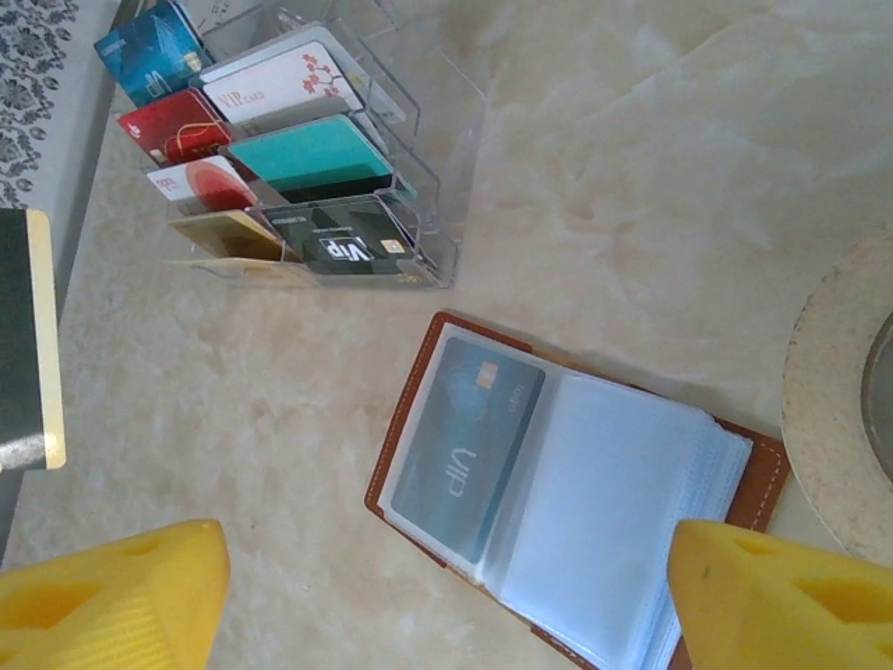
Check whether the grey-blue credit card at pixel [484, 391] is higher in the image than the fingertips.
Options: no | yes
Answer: yes
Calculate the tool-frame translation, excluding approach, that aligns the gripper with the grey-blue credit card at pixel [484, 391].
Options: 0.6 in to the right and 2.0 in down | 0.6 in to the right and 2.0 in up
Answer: 0.6 in to the right and 2.0 in down
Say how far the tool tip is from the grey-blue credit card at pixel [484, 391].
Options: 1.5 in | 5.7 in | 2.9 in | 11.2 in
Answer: 5.7 in
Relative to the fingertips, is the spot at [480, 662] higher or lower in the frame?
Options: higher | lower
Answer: lower
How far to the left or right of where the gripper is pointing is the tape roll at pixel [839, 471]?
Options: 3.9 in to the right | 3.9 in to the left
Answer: 3.9 in to the right
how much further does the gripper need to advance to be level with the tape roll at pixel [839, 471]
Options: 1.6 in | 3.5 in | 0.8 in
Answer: 1.6 in
